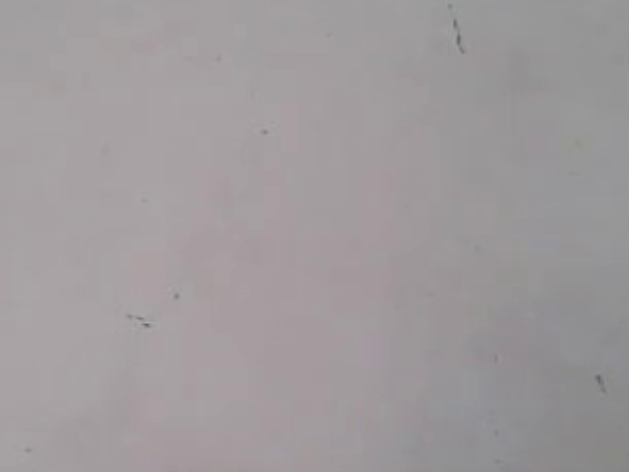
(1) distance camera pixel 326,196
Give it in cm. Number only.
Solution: 38.7
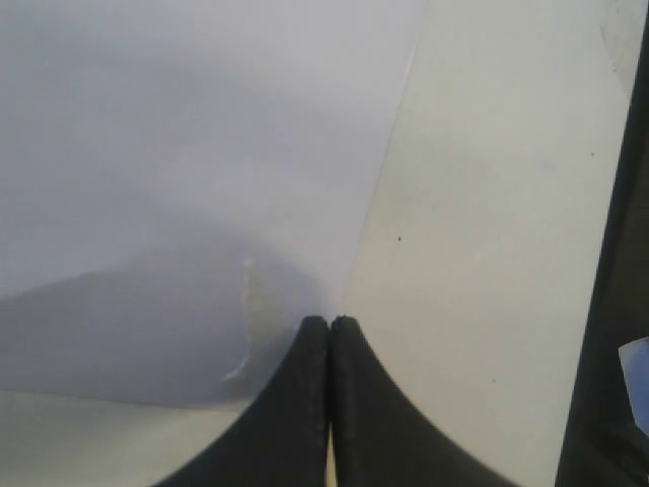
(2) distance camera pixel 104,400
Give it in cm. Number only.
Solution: 10.2
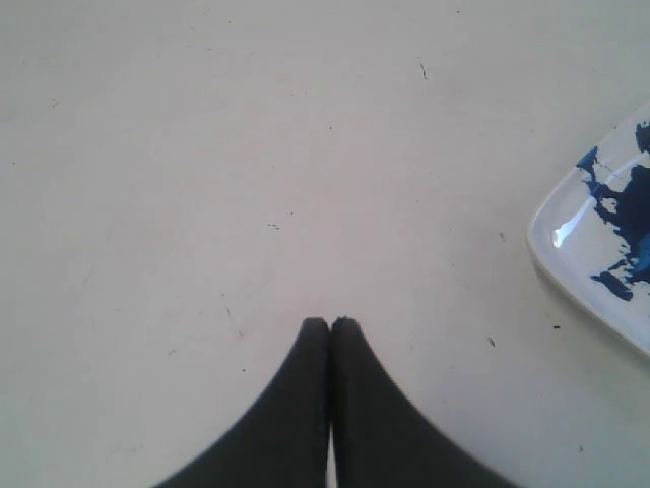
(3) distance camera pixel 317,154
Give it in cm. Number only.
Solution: 38.4
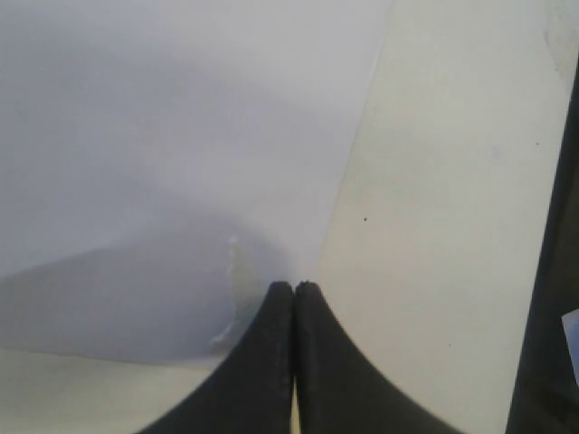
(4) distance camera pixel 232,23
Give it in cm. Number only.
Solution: 11.5
